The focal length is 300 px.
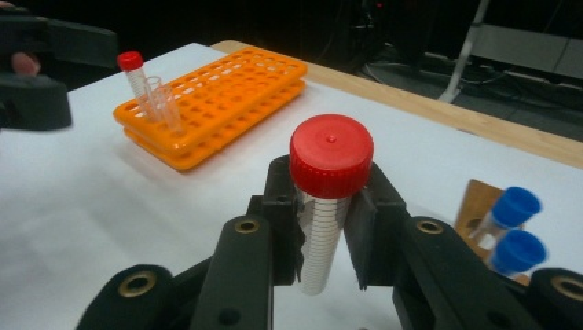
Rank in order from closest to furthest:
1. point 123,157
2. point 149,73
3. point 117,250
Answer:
1. point 117,250
2. point 123,157
3. point 149,73

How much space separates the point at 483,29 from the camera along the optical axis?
1389 millimetres

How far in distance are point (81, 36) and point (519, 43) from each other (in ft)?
5.579

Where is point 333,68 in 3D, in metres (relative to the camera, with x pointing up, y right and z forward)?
(0.547, 0.240, 1.695)

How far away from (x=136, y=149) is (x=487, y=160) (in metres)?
0.425

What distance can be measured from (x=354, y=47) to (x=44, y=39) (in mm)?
1701

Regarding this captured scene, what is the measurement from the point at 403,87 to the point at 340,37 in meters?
0.481

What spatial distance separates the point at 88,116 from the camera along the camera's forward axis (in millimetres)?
431

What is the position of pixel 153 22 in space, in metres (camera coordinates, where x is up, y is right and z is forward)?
(0.560, -0.544, 1.173)

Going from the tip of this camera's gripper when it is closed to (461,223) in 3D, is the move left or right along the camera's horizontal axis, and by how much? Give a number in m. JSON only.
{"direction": "right", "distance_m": 0.095}

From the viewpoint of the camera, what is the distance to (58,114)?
134 millimetres

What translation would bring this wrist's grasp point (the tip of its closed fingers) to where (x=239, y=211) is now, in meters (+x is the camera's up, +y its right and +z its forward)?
(-0.040, -0.060, 0.186)

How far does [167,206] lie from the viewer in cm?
30.4

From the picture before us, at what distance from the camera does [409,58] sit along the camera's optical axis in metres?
1.684

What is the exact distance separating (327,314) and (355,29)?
1.690m

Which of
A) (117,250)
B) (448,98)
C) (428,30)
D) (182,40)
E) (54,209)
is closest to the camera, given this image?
(117,250)

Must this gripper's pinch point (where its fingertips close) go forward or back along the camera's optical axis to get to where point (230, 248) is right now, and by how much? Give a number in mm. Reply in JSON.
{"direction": "back", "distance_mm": 51}

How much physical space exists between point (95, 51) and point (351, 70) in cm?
172.8

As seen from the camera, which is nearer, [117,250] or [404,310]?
[404,310]

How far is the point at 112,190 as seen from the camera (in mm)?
321

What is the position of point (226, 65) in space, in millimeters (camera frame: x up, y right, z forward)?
(146, -96, 440)

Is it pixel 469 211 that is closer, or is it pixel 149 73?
pixel 469 211

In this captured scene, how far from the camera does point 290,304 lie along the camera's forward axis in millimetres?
230

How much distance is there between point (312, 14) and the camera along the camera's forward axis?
153.2cm

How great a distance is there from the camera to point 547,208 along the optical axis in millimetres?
294

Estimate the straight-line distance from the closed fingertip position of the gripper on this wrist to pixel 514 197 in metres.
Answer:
0.106

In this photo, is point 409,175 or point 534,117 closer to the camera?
point 409,175
